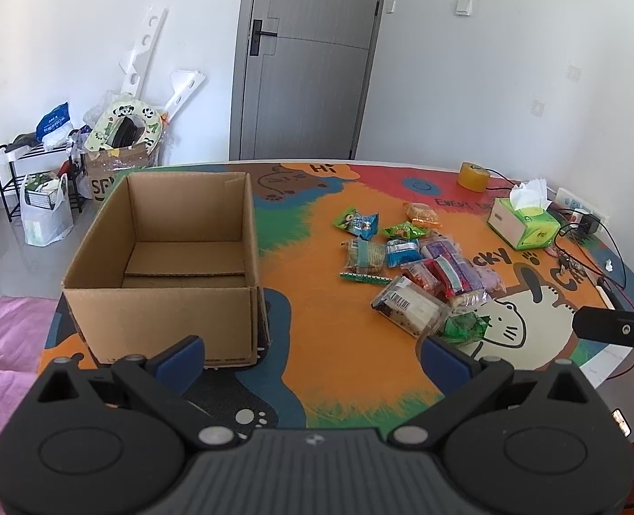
Can you measure the cardboard box at <162, 269> to the grey door at <313, 59>?
~1.890 metres
Estimate the camera's range to the grey door at <313, 59>.
~1.784 metres
More than 0.2 metres between the camera and the green packet at <465, 327>? Answer yes or no.
Yes
How far does the camera sit from the spot at pixel <413, 242>?
~0.458 metres
Which of the colourful mat at <331, 363> and the cardboard box at <162, 269> is at the greater distance from the camera?
The cardboard box
Estimate the real-world distance between the green packet at <465, 327> and the colourful mat at <331, 363>.
~0.145 metres
How far does the spot at pixel <84, 313> lie from the point of view of this shot?
~0.202 metres
